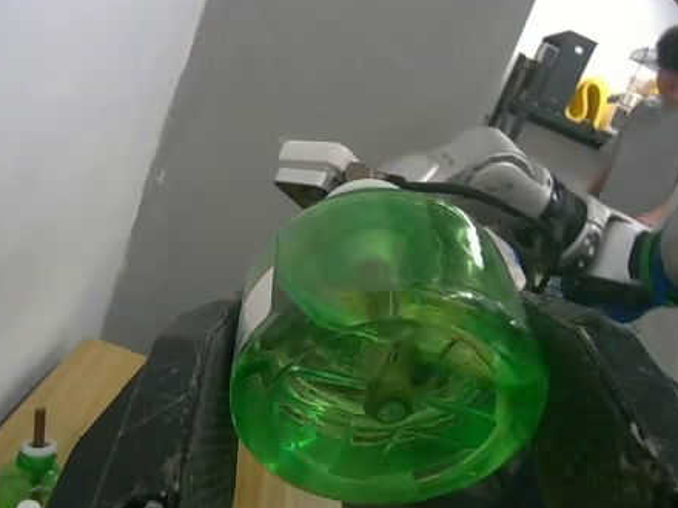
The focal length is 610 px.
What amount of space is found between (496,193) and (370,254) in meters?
0.277

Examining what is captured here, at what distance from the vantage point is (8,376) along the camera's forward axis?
482 millimetres

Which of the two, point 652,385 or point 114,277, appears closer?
point 652,385

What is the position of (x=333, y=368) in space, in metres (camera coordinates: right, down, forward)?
(-0.001, 0.015, 0.080)

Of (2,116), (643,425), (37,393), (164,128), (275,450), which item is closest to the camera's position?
(643,425)

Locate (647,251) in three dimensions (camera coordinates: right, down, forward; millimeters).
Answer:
(189, -1, 374)

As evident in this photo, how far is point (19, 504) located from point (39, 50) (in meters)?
0.274

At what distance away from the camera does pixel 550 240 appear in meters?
0.364

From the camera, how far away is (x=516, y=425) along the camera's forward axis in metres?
0.083

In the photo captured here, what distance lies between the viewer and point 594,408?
0.071 m

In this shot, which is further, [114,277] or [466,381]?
[114,277]

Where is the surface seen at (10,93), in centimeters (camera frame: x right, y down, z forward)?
(-18.8, -9.2, 34.1)

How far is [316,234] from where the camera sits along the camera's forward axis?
0.092 metres

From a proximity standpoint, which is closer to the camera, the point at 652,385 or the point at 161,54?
the point at 652,385

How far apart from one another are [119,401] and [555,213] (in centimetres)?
33.0

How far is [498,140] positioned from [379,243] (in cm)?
28.6

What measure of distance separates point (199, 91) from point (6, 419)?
403mm

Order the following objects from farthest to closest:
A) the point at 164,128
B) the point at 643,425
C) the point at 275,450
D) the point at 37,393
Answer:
the point at 164,128, the point at 37,393, the point at 275,450, the point at 643,425

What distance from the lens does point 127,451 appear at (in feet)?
0.202

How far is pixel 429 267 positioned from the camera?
81mm

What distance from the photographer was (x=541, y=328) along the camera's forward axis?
0.280 ft

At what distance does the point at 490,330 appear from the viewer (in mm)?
77

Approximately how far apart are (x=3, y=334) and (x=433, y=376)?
0.452 meters
